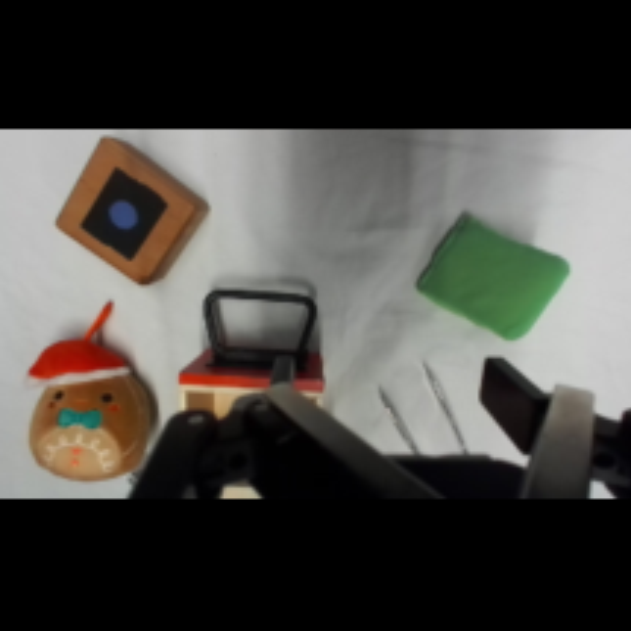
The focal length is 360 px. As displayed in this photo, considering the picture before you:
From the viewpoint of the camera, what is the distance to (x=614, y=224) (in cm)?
34.8

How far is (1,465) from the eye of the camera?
41.2 cm

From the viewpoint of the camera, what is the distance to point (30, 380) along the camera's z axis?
335 mm

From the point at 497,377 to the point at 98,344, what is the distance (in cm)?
37.2

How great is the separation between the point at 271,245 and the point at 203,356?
129 millimetres

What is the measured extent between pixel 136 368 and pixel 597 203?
49.7 centimetres

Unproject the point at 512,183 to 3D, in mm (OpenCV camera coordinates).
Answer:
(188, -127, 339)

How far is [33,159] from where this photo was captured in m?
0.33

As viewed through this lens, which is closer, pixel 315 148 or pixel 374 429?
pixel 315 148

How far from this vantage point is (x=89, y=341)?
1.165ft

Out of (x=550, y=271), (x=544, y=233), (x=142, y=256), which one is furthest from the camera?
(x=544, y=233)

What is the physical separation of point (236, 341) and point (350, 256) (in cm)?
14.9

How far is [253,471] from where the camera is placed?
0.339 feet

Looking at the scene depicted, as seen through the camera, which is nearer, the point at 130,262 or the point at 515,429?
the point at 515,429

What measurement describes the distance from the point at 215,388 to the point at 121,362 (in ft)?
0.44

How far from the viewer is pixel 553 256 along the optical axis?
29.6 centimetres

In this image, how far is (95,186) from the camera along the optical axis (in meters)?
0.30

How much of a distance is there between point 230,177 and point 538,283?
29.0 cm

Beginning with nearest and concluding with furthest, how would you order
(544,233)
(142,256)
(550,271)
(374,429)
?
1. (550,271)
2. (142,256)
3. (544,233)
4. (374,429)

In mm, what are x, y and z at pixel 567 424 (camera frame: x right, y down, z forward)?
(66, 29, 92)

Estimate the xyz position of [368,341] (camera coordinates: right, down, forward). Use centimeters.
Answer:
(5.6, 2.8, 37.8)

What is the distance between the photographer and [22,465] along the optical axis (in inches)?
16.25
